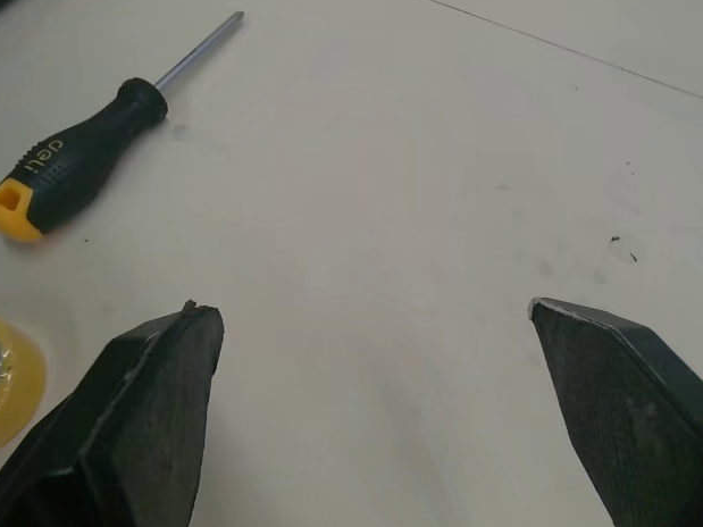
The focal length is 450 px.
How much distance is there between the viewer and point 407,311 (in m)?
0.172

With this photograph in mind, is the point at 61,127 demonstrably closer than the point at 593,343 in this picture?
No

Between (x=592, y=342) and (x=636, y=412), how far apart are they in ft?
0.045

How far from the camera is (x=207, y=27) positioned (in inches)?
9.80

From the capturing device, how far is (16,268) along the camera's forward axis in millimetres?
174

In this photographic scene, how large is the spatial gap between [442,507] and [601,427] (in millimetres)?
75

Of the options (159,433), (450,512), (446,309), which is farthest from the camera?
(446,309)

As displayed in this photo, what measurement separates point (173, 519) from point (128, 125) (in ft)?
0.588

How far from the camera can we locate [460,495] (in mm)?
132

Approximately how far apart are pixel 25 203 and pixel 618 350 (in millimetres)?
198

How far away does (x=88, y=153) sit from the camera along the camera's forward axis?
184 millimetres

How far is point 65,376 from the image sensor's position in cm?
15.6

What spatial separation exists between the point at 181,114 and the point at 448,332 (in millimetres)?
164

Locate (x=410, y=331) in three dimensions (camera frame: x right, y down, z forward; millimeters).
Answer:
(22, 25, 167)

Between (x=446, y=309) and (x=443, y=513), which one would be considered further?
(x=446, y=309)

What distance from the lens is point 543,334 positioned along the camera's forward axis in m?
0.096

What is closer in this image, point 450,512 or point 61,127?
point 450,512

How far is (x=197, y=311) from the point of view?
88 millimetres

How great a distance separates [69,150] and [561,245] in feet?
0.698

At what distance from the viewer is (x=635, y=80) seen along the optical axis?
9.97 inches

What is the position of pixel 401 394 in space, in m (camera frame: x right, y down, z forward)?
(0.017, 0.045, 0.152)

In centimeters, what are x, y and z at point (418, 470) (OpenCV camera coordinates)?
(2.1, 6.5, 13.8)

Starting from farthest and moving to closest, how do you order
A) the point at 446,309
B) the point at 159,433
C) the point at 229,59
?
the point at 229,59
the point at 446,309
the point at 159,433
